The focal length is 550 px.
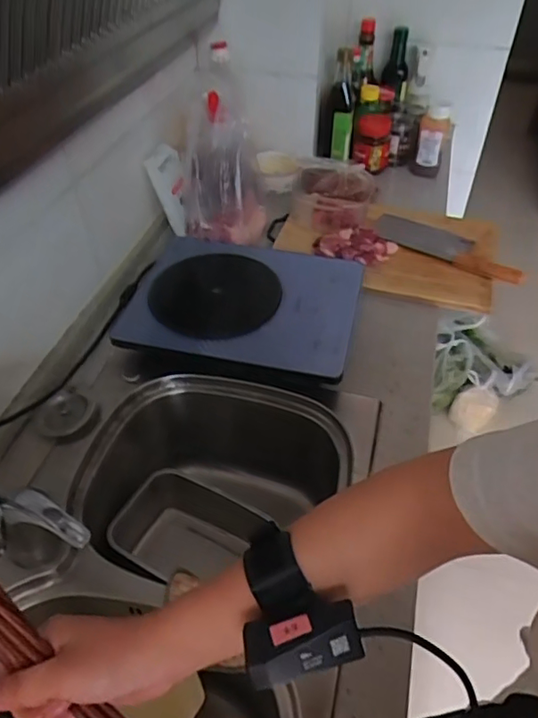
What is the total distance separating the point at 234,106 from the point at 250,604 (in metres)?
0.994

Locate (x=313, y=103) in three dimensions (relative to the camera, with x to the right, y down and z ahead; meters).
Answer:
(0.089, -0.502, 1.091)

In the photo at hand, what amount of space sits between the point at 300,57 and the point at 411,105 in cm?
34.1

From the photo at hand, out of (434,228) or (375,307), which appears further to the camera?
(434,228)

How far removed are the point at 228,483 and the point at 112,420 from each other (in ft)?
0.734

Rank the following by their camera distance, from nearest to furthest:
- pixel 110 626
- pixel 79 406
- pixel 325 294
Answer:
1. pixel 110 626
2. pixel 79 406
3. pixel 325 294

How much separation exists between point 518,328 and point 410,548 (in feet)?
4.711

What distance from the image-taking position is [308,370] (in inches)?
29.77

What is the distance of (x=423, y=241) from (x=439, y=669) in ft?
2.711

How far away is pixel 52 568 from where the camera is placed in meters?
0.625

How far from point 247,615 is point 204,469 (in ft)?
1.784

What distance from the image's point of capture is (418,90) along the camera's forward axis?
127.1 centimetres

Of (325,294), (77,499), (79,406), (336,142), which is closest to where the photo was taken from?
(77,499)

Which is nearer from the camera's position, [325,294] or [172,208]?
[325,294]

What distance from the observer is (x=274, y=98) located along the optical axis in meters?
1.110

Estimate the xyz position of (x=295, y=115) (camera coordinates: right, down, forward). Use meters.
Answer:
(0.053, -0.491, 1.118)

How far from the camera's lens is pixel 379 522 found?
349mm

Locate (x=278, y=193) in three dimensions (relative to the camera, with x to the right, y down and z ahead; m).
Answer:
(0.019, -0.341, 1.144)

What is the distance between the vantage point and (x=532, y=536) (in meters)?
0.301

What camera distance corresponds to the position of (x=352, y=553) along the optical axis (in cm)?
35.3

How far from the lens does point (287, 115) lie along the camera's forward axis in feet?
3.687

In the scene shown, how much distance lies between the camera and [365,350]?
810 millimetres

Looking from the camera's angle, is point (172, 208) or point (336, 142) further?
point (336, 142)
